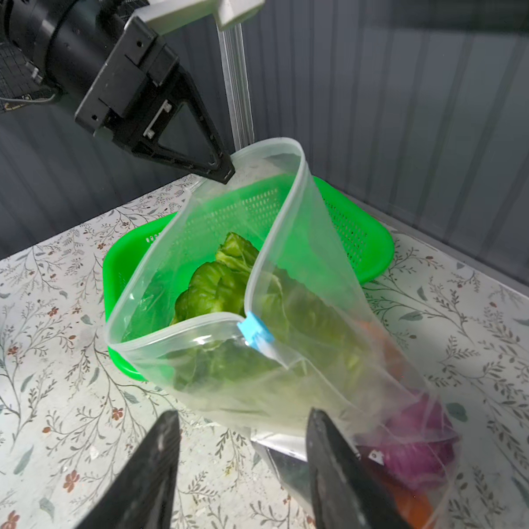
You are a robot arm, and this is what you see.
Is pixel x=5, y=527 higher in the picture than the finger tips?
no
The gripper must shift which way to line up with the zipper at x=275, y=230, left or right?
right
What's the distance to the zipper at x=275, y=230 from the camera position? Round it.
roughly 15 cm
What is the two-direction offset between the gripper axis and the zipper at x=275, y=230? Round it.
right by 2 cm / up by 3 cm
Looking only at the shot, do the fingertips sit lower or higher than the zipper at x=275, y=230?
lower
